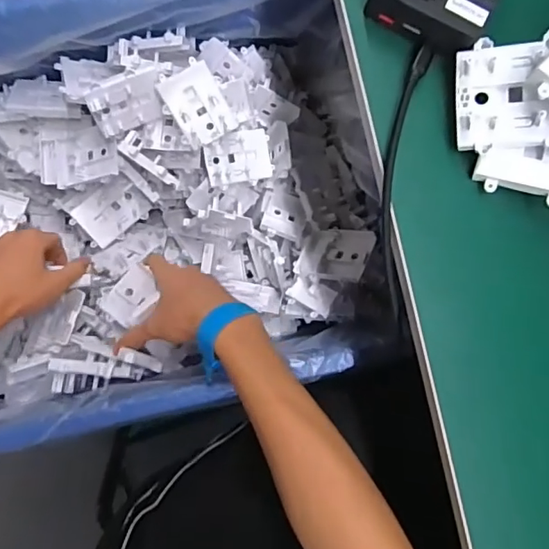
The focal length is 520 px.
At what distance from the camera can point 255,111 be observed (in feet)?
1.949

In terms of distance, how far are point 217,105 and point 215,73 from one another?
4.9 cm

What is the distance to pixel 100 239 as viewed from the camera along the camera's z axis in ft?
2.054

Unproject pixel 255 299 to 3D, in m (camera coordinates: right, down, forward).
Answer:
(-0.023, 0.027, 0.645)

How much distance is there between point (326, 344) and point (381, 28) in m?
0.289

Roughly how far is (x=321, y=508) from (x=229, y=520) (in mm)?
213

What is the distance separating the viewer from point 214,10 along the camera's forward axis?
20.21 inches

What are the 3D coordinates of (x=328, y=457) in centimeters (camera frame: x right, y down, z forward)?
(3.8, 12.6, 37.5)

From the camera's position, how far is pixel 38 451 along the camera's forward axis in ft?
3.371

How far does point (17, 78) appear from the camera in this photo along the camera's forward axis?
0.584m

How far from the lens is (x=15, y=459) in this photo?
3.315ft

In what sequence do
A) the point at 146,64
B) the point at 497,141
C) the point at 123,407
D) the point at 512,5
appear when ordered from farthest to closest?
1. the point at 146,64
2. the point at 123,407
3. the point at 512,5
4. the point at 497,141

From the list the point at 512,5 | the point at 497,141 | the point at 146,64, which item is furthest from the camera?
the point at 146,64

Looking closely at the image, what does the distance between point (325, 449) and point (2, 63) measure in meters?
0.469

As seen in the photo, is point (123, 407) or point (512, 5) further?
point (123, 407)

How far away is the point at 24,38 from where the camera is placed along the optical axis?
0.477m

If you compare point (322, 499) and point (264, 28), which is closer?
point (322, 499)

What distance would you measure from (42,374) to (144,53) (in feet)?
1.173

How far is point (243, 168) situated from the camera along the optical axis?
601 millimetres

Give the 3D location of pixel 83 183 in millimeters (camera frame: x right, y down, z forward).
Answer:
(-219, -107, 588)

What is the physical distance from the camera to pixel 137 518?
1.742 feet

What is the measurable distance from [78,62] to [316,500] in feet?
1.640

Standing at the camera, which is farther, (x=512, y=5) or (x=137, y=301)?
(x=137, y=301)
